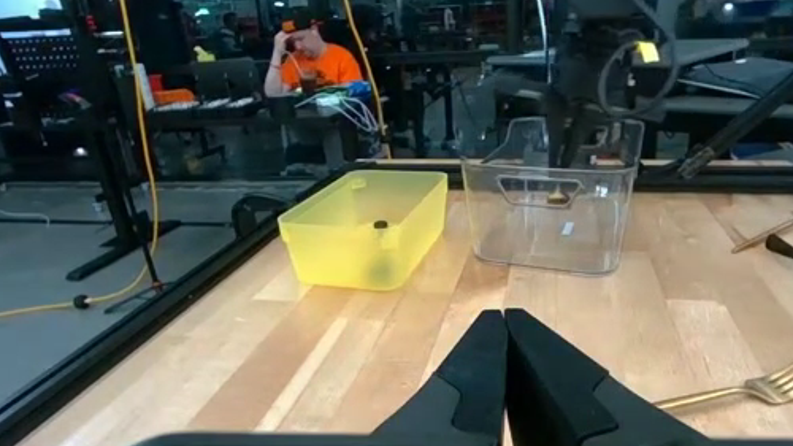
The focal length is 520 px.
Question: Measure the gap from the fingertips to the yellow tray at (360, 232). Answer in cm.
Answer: approx. 37.1 centimeters

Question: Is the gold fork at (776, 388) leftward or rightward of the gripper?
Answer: right

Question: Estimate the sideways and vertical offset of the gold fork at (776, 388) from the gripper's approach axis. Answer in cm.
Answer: right 20.3 centimeters, then down 15.0 centimeters

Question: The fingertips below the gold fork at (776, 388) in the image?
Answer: no

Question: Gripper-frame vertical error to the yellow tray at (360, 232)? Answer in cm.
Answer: down 9.7 centimeters

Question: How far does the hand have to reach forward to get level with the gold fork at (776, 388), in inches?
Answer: approx. 7.3 inches

